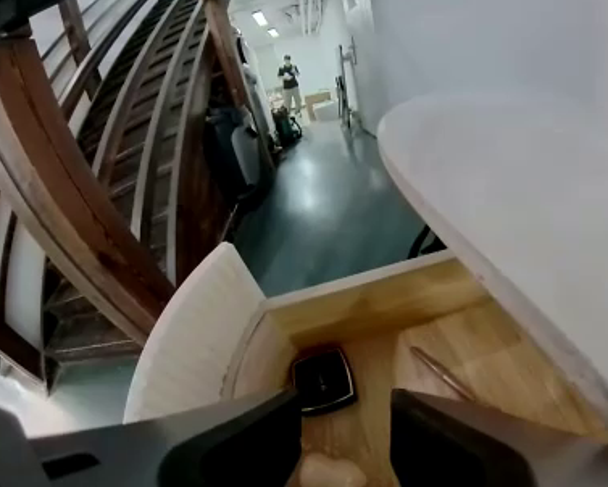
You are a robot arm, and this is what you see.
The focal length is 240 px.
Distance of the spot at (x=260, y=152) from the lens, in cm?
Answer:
213.5 cm
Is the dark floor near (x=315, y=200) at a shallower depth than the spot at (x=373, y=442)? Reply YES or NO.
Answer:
NO
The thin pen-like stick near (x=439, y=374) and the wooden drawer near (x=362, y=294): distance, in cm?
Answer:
13.0 cm
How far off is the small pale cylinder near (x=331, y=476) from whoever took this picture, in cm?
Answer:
17.3 cm
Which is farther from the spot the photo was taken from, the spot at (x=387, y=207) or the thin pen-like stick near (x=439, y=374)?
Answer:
the spot at (x=387, y=207)
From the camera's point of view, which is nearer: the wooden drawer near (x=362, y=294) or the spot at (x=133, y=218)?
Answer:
the wooden drawer near (x=362, y=294)
